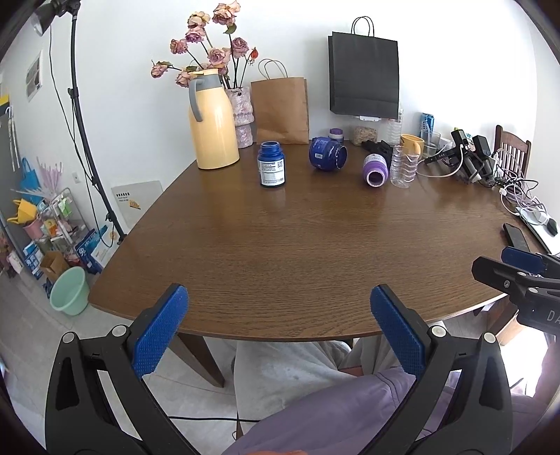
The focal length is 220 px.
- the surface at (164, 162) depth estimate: 947 mm
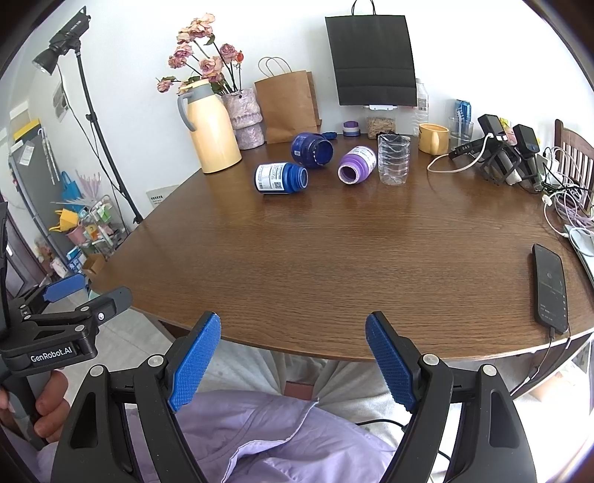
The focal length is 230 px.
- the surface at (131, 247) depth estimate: 441 mm
